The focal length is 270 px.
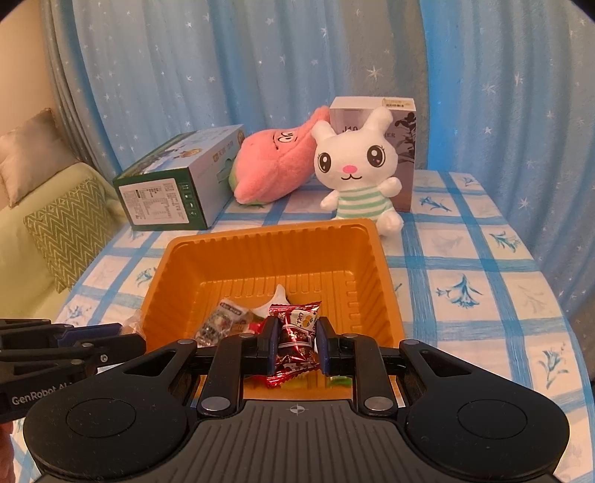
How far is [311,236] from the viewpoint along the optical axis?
13.30 inches

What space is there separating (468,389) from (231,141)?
1.959 ft

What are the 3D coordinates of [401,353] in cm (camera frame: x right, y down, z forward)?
(3.5, 3.2, 8.5)

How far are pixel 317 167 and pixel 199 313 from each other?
0.264 meters

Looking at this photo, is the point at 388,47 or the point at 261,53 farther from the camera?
the point at 261,53

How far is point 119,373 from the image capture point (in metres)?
0.061

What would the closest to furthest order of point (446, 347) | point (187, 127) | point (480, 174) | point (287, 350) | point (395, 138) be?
point (287, 350)
point (446, 347)
point (395, 138)
point (480, 174)
point (187, 127)

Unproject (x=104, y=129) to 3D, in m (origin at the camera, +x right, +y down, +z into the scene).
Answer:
(-0.895, -0.594, 0.965)

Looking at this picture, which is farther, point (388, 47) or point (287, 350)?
point (388, 47)

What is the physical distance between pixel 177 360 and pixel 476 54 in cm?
68.7

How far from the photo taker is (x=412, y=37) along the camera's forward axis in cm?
39.0

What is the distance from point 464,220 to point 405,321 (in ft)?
0.813

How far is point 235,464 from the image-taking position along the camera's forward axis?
3.9cm

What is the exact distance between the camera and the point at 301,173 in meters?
0.481

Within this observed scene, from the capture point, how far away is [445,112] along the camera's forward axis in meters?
0.505

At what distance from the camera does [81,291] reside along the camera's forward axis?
0.404 meters

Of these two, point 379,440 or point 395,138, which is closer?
point 379,440

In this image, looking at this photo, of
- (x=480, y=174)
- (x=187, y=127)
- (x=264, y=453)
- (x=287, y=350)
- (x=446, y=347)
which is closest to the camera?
(x=264, y=453)

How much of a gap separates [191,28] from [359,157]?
64.8cm

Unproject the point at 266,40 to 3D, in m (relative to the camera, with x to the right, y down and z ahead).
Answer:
(-0.074, -0.529, 0.524)

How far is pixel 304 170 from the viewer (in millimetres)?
478

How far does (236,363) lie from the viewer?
75 millimetres

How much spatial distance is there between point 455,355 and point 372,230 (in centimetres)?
17.3
